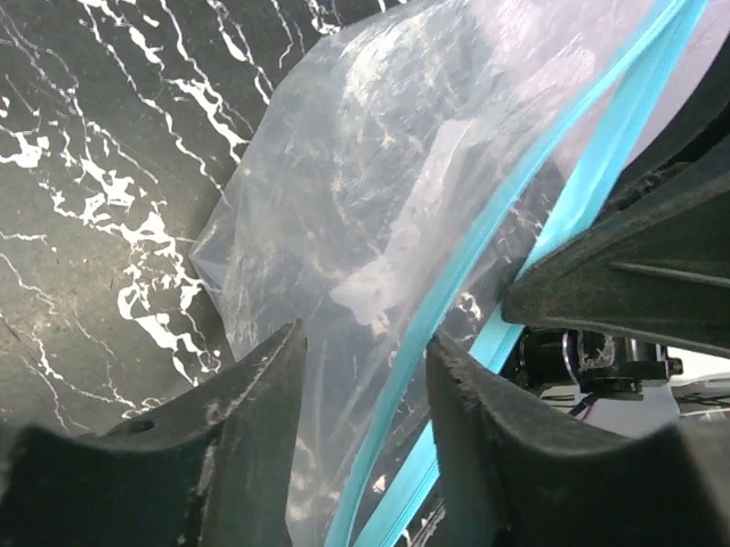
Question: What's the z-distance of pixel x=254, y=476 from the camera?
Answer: It's 0.095 m away.

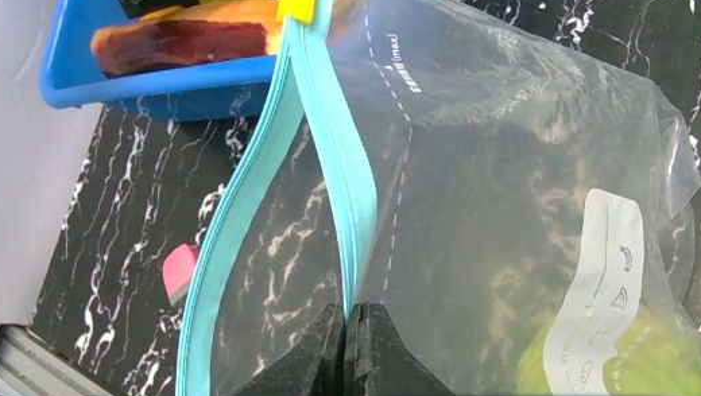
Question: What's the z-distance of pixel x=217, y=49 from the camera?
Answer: It's 0.477 m away.

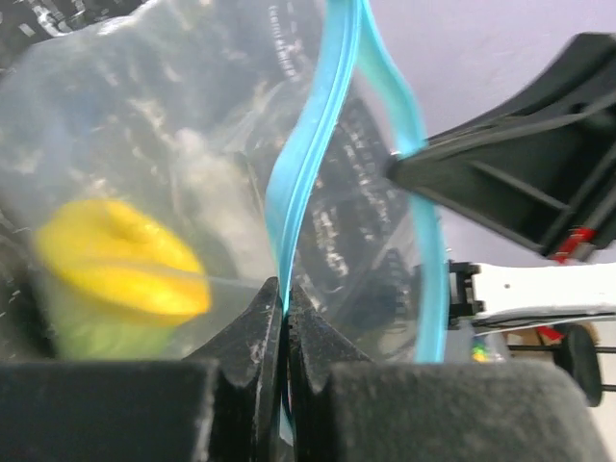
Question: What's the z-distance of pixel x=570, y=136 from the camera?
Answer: It's 0.190 m away.

